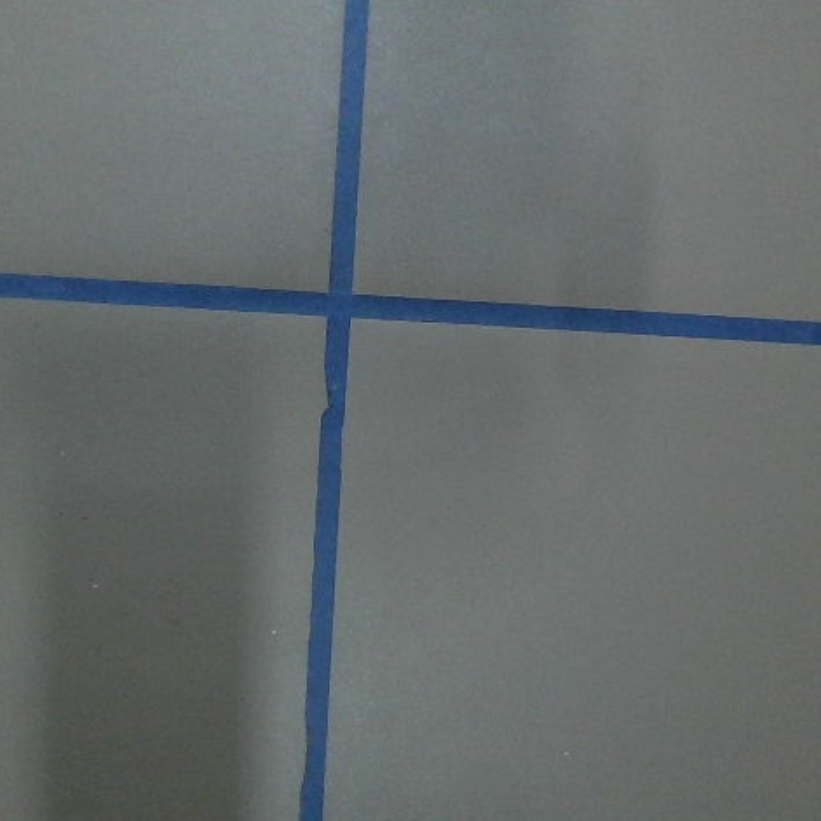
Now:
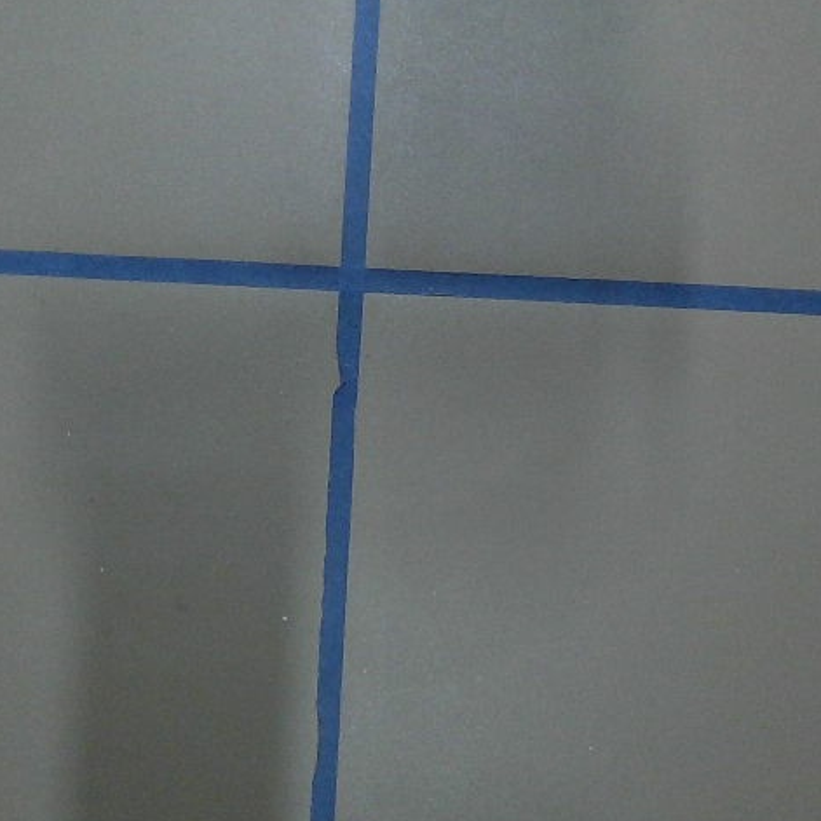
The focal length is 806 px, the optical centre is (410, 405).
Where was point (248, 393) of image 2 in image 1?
[238, 414]
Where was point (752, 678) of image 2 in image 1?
[716, 682]
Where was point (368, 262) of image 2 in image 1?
[355, 289]
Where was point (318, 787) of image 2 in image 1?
[305, 794]
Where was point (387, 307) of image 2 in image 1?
[374, 332]
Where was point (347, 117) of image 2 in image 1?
[335, 149]
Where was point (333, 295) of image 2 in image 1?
[321, 320]
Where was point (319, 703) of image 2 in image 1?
[307, 713]
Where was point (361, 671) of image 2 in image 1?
[348, 682]
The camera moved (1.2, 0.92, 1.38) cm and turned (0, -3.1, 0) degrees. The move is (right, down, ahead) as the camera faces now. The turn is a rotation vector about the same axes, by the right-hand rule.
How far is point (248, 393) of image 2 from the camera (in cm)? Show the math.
In image 1: (238, 414)
Lens distortion: small
Corrected for the turn = (238, 414) rotated by (0, 3.1, 0) degrees = (283, 414)
Parallax in x = 283 - 248 = 35 px
Pixels from centre = 283 - 410 = -127 px
Depth = (focal length * move right - pixels from centre * move ahead) / parallax = (806 * 1.2 - (-127) * 1.38) / 35 = (967.2 - (-175.26)) / 35 = 1142.46 / 35 = 32.6 cm
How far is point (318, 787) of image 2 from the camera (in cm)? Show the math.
In image 1: (305, 794)
Lens distortion: small
Corrected for the turn = (305, 794) rotated by (0, 3.1, 0) degrees = (349, 792)
Parallax in x = 349 - 318 = 31 px
Pixels from centre = 349 - 410 = -61 px
Depth = (focal length * move right - pixels from centre * move ahead) / parallax = (806 * 1.2 - (-61) * 1.38) / 31 = (967.2 - (-84.18)) / 31 = 1051.38 / 31 = 33.9 cm
